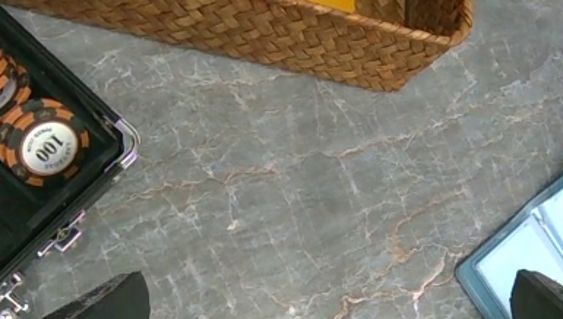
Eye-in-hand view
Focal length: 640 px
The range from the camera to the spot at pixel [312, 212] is three hundred seventy-eight millimetres.
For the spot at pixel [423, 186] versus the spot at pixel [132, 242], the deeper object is the spot at pixel [423, 186].
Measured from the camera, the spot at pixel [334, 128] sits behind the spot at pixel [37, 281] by seventy-five millimetres.
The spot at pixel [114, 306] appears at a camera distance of one hundred twenty-seven millimetres.
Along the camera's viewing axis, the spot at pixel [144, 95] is three hundred sixty-five millimetres out.
